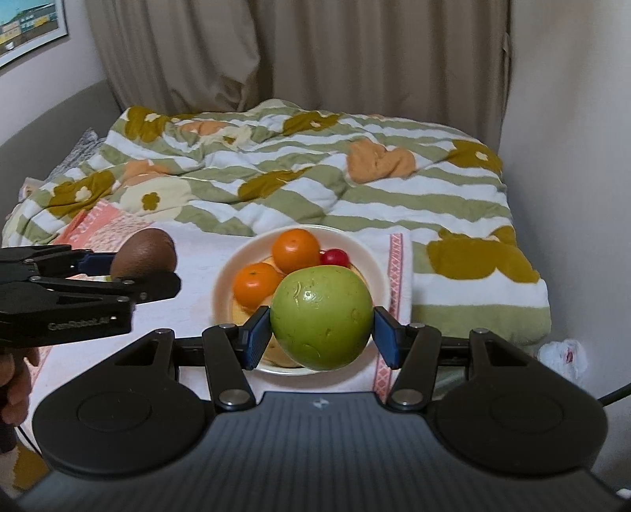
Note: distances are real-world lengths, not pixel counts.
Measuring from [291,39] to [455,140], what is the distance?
0.849 m

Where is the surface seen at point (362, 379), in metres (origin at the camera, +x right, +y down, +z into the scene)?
(0.043, 0.137, 0.270)

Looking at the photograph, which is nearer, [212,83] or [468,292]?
[468,292]

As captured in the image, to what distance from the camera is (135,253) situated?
169mm

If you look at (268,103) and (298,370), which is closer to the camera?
(298,370)

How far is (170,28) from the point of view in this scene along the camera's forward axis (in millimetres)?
1034

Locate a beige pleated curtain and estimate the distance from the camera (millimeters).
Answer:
(300, 51), 1160 millimeters

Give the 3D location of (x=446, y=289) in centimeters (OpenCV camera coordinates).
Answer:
(21.9, 8.1, 47.1)

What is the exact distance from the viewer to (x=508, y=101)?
93.2 centimetres

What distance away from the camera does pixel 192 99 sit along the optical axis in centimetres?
131.7

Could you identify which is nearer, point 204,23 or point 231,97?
point 204,23

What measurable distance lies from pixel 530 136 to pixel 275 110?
105.8 centimetres

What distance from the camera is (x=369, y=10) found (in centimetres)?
94.7

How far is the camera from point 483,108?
3.650 ft

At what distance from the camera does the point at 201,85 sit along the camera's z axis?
1.255 meters

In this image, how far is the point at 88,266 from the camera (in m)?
0.178

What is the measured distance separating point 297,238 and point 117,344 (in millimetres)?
281

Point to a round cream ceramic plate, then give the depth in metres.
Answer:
(371, 260), 0.345 metres

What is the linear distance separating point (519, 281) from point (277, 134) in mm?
999

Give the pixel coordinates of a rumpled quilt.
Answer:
[316, 173]

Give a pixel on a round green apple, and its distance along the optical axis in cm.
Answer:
(322, 317), 11.8 cm
